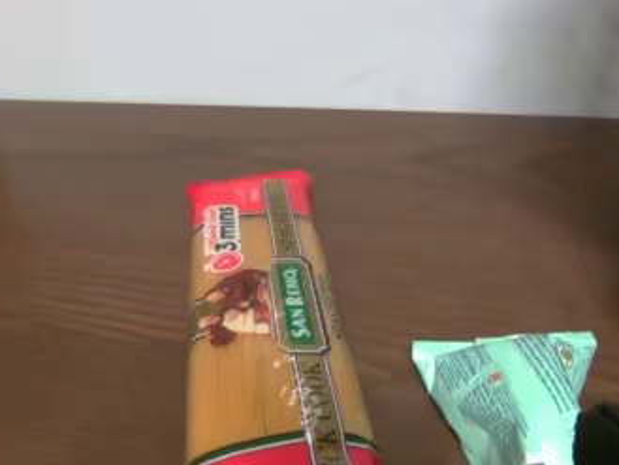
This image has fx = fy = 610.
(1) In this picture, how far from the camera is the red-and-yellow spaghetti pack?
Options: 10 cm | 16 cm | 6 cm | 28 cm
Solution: 28 cm
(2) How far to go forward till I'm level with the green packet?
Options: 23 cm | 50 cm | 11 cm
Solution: 11 cm
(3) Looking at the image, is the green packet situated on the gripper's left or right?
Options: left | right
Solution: right
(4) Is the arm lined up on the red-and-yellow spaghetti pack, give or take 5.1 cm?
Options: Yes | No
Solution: No
